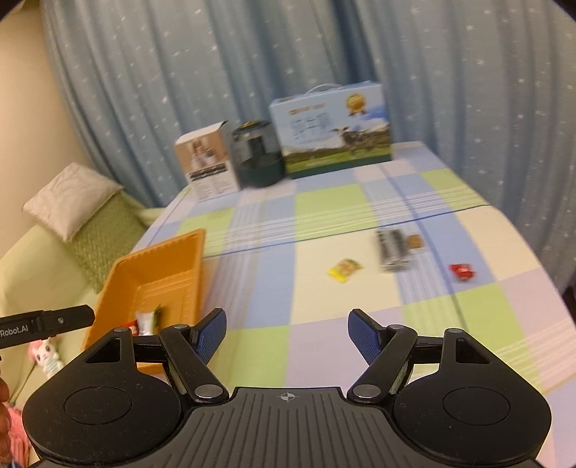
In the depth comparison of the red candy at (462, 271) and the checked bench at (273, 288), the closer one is the red candy.
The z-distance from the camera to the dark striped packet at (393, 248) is 372 millimetres.
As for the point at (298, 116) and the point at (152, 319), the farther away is the point at (298, 116).
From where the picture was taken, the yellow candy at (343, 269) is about 389 millimetres away.
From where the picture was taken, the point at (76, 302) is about 1073 millimetres away.
